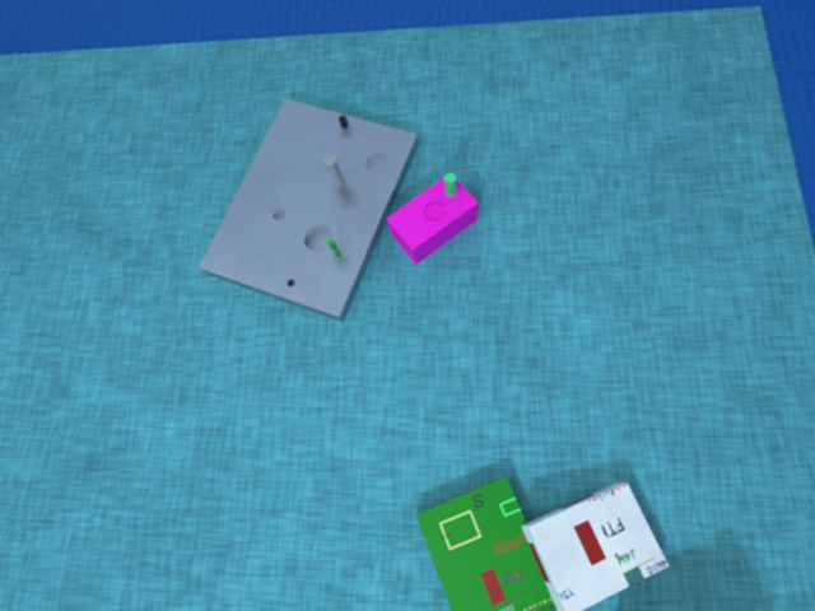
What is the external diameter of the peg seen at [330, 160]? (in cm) 1.0 centimetres
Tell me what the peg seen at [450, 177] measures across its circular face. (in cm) 1.0 centimetres
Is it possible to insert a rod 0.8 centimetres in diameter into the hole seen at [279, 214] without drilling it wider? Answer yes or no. yes
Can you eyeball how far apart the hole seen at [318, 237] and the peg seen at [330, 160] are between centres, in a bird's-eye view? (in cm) 5.8 centimetres
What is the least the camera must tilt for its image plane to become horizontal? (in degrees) 18°
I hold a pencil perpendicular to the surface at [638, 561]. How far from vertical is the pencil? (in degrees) 12°
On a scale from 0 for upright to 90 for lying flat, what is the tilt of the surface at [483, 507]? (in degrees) 90°
